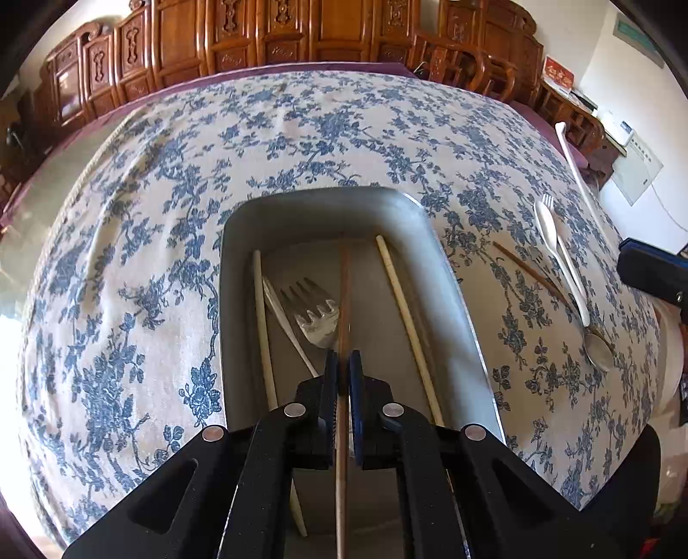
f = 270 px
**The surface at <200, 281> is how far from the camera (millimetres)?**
The depth of the surface at <200, 281> is 177 mm.

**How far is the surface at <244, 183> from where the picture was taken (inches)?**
The camera is separated from the surface at <244, 183> by 9.0 in.

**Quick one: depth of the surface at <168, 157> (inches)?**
Relative to the camera, the surface at <168, 157> sits at a depth of 9.8 in.

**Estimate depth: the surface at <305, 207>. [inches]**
The camera is separated from the surface at <305, 207> by 6.5 in.

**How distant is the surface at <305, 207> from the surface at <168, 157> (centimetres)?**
The distance of the surface at <168, 157> from the surface at <305, 207> is about 24.3 cm.

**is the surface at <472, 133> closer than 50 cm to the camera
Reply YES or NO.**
YES

